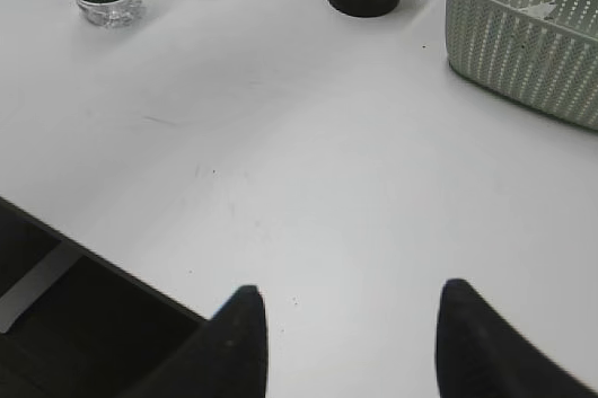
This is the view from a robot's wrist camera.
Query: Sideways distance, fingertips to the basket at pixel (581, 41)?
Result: Right 17.1 centimeters.
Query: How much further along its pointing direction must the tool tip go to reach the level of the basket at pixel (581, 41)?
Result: 31.8 centimeters.
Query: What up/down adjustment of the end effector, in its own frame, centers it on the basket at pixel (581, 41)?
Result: Up 1.9 centimeters.
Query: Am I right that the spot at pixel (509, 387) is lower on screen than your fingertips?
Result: Yes.
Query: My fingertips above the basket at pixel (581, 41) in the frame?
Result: No.
